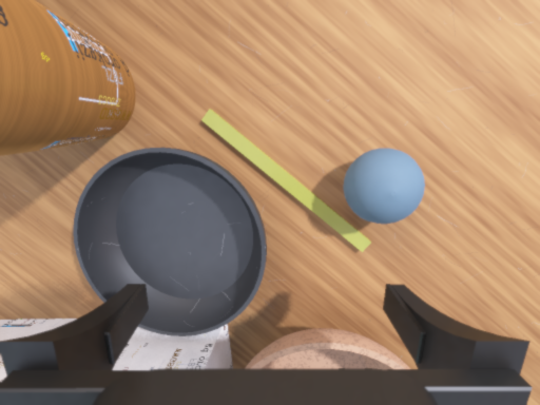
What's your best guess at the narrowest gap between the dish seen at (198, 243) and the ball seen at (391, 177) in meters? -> 0.05
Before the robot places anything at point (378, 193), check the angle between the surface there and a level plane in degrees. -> 20
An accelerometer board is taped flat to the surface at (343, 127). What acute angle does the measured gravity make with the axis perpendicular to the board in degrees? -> 0
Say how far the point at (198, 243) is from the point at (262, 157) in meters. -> 0.07
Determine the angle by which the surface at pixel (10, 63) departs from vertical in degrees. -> 1
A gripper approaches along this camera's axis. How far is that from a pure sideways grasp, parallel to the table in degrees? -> 76
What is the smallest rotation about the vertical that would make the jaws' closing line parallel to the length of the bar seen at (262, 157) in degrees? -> 39
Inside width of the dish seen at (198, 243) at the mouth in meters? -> 0.11
